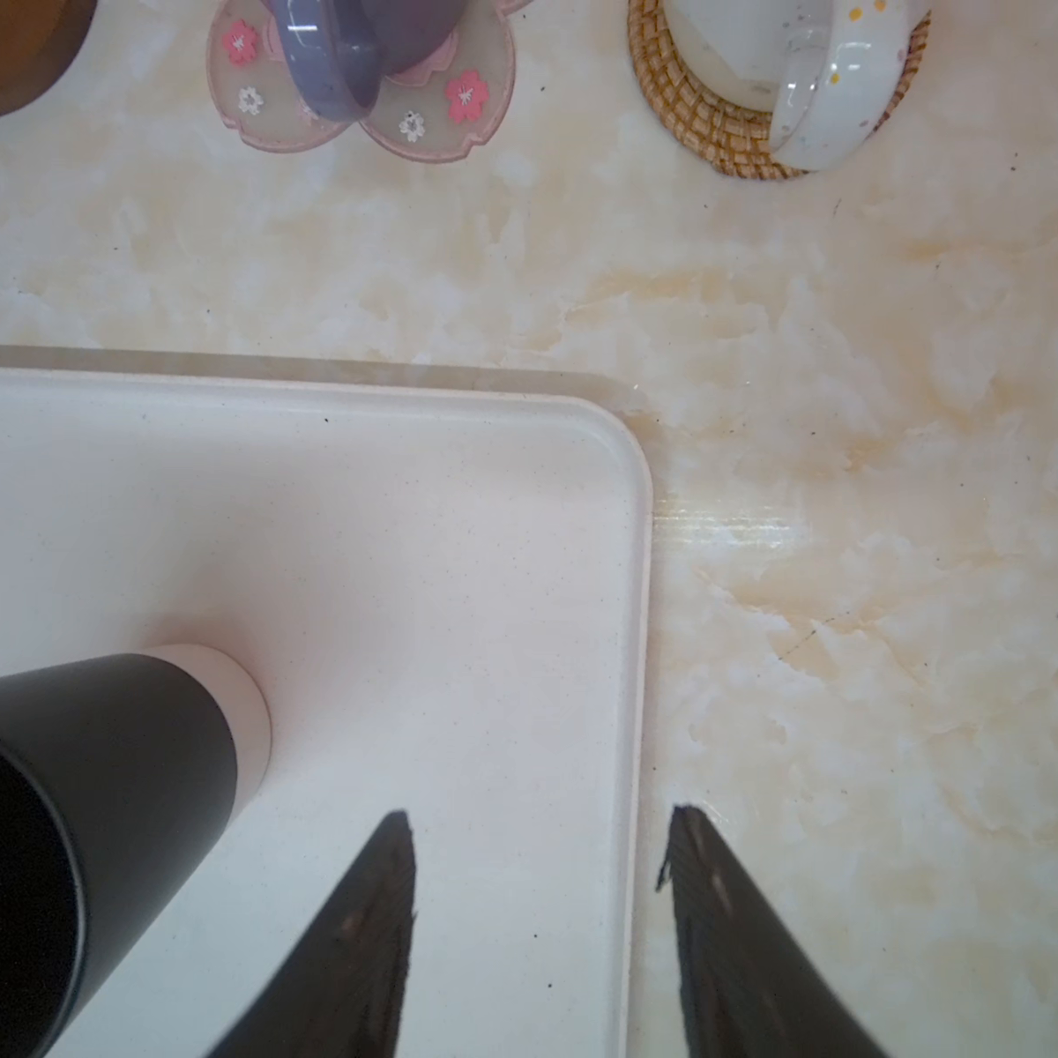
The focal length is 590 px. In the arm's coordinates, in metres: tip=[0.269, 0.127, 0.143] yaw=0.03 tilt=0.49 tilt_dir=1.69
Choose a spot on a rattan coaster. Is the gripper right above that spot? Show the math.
Rattan coaster: at (702, 118)
Going straight down, the gripper lands at: (554, 665)
Offset right in the picture ≈ 0.054 m
Offset up in the picture ≈ 0.188 m
Picture right, in the arm's axes = (cos(yaw), sin(yaw)) = (cos(0.03), sin(0.03)) = (1.000, 0.030)
Picture up, in the arm's axes = (-sin(yaw), cos(yaw)) = (-0.030, 1.000)
Move = offset right * picture right + offset up * picture up = 0.054 * (1.000, 0.030) + 0.188 * (-0.030, 1.000) = (0.048, 0.190) m
New position = tip + move = (0.269, 0.127) + (0.048, 0.190) = (0.317, 0.317) m
Distance to move = sqrt(0.048^2 + 0.190^2) = 0.196 m
Lined up (within 0.02 m)? 0.196 >= 0.02, so no
